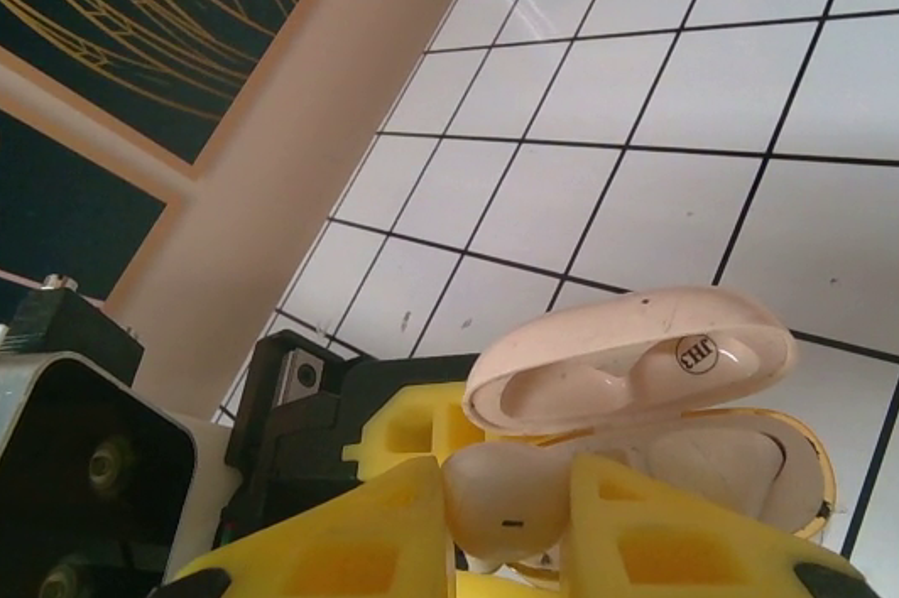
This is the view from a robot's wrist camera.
In image terms, the vertical direction the lid must move to reach the tiny cream plastic earbud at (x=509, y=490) is down.
With respect to the fingertips, the lid shows up on the right side of the frame.
